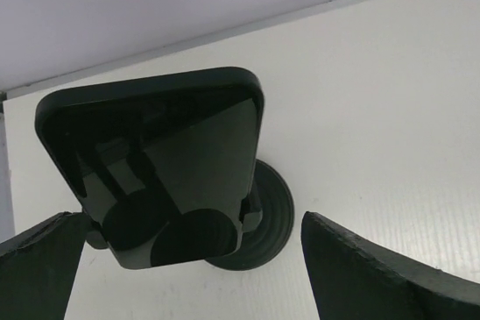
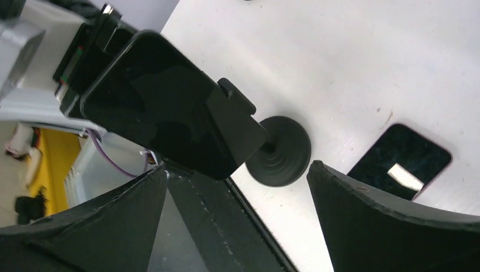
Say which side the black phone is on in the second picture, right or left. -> left
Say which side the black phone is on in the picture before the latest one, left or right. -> left
